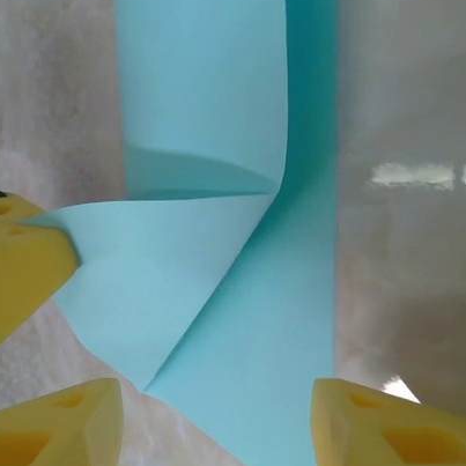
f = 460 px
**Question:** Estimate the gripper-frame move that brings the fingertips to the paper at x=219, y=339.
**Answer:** right 0.001 m, down 0.023 m, forward 0.046 m

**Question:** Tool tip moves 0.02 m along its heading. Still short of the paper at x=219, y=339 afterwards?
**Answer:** yes

